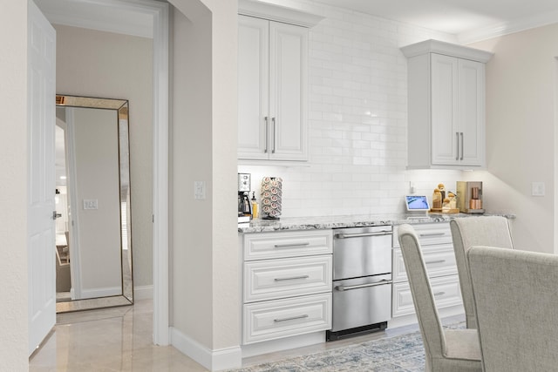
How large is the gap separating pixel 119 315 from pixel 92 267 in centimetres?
70

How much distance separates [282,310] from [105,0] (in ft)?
8.02

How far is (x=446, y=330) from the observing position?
235 centimetres

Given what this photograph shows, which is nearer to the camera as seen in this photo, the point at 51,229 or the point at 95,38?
the point at 51,229

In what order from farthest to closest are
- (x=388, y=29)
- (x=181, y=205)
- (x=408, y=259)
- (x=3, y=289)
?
(x=388, y=29) → (x=181, y=205) → (x=3, y=289) → (x=408, y=259)

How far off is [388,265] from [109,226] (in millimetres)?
2829

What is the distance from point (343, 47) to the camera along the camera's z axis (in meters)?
4.70

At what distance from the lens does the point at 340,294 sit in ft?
12.6

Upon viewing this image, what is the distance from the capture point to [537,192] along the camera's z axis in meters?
4.87

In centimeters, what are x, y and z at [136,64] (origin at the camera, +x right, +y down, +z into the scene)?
(-147, -126, 541)

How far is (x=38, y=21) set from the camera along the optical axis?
3.65 metres

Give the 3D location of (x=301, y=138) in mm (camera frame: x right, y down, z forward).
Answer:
(174, -368, 4098)

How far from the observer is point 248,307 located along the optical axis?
11.4 ft

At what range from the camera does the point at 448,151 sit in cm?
498

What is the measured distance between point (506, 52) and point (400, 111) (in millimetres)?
1203

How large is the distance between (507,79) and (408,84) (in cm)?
97

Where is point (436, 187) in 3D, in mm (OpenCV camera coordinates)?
(1610, 18, 5363)

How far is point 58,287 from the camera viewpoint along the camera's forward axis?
5.07 meters

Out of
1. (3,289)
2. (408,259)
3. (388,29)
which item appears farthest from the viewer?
(388,29)

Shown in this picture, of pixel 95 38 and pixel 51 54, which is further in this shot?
pixel 95 38

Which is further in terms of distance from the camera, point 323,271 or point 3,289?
point 323,271

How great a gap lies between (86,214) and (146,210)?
60 centimetres

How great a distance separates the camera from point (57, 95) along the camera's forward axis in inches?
195
